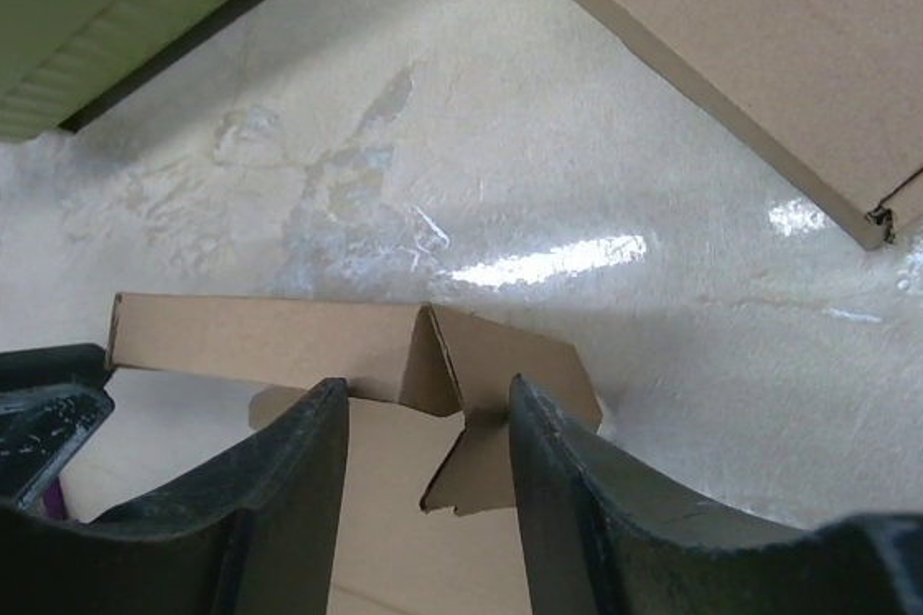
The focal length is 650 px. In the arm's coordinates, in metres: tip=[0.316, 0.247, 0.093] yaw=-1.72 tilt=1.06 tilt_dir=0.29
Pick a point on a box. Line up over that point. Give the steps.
Box: at (431, 610)
Going straight down, the gripper lands at: (425, 393)
Gap right in the picture ~ -0.059 m
Gap up in the picture ~ -0.092 m
Picture right, in the arm's axes = (cos(yaw), sin(yaw)) = (cos(-1.72), sin(-1.72)) = (-0.149, -0.989)
Picture up, in the arm's axes = (-sin(yaw), cos(yaw)) = (0.989, -0.149)
Move = gap right * picture right + gap up * picture up = -0.059 * (-0.149, -0.989) + (-0.092) * (0.989, -0.149) = (-0.082, 0.072) m
Target = tip + move = (0.316, 0.247) + (-0.082, 0.072) = (0.234, 0.319) m
Distance to move = sqrt((-0.082)**2 + 0.072**2) = 0.109 m
Lined up before moving (within 0.02 m)? 0.109 >= 0.02, so no
